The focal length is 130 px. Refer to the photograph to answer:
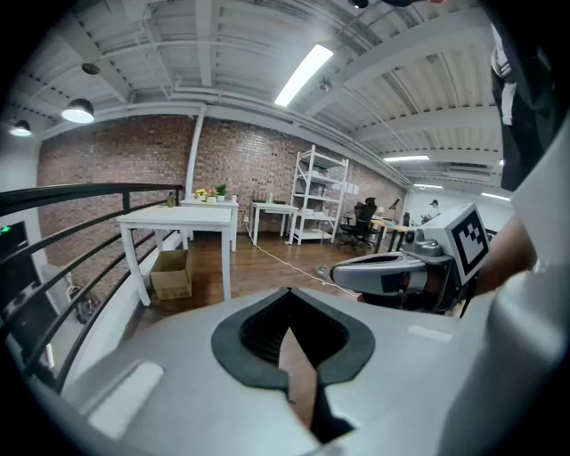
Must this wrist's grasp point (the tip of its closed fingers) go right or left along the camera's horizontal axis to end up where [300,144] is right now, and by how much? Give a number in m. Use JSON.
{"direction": "right", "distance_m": 0.299}

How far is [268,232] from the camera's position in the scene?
2947 mm

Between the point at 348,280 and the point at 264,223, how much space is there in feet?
8.916

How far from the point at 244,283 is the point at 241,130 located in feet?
8.401

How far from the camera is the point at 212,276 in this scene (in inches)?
51.30

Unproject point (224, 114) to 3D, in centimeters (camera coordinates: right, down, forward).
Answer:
(-112.2, -206.9, 189.2)

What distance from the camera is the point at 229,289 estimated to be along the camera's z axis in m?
0.926

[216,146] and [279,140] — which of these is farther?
[279,140]

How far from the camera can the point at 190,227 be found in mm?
718

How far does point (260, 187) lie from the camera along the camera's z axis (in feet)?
8.418

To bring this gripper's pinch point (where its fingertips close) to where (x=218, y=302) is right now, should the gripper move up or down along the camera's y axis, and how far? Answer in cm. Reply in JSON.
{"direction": "down", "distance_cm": 58.1}

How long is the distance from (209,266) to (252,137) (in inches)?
91.95

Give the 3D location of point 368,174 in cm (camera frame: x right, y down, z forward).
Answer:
(258.9, -170.2, 371.3)

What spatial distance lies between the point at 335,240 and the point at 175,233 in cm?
332.0

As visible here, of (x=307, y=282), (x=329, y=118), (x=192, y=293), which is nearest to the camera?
(x=192, y=293)

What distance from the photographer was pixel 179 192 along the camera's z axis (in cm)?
196.2

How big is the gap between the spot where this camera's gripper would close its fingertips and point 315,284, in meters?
1.510

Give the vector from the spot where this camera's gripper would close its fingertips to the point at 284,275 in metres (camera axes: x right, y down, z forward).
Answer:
(-0.031, 0.523, 1.449)

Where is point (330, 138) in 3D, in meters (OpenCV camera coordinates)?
(1.089, -2.196, 2.860)

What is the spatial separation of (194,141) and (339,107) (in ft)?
8.858

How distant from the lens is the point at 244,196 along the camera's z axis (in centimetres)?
248.0

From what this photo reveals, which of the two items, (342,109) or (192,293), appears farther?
(342,109)

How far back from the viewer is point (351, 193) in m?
3.595

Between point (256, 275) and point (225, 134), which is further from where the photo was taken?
point (225, 134)

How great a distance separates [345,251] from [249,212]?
2.061 meters

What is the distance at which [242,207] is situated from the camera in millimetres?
2520

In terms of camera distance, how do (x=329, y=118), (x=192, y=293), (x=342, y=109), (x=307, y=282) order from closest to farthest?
(x=192, y=293)
(x=307, y=282)
(x=342, y=109)
(x=329, y=118)
